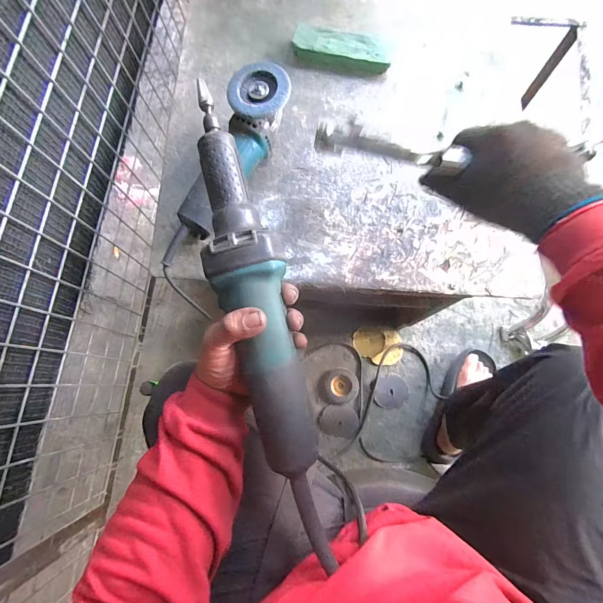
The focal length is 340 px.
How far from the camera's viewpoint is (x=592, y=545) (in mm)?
346

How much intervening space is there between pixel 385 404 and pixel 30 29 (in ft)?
3.193

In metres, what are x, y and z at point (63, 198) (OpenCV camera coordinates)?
(-0.398, -0.172, 0.561)

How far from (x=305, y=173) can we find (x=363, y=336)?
50.6 centimetres

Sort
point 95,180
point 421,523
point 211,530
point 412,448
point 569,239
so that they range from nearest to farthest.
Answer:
point 569,239, point 211,530, point 421,523, point 95,180, point 412,448

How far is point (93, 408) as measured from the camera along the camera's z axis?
2.256 feet

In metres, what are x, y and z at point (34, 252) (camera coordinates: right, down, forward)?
(-0.411, -0.076, 0.517)

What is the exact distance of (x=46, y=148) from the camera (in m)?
0.517

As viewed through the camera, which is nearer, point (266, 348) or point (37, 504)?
point (266, 348)

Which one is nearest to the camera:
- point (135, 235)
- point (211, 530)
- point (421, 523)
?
point (211, 530)

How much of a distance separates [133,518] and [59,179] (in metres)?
0.524

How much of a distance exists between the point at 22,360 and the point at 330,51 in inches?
28.01

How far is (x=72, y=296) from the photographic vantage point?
602 mm

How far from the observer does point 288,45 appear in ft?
2.021

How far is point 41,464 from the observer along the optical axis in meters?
0.568

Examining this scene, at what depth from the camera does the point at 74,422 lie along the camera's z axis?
63.6 centimetres

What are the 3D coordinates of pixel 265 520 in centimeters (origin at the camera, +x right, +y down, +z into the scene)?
(-3.9, 23.9, 36.7)

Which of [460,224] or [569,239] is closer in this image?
[569,239]

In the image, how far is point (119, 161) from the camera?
0.716m

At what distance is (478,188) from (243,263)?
22.2cm

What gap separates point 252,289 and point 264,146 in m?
0.320

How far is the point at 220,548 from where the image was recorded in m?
0.335

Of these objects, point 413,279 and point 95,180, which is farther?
point 95,180
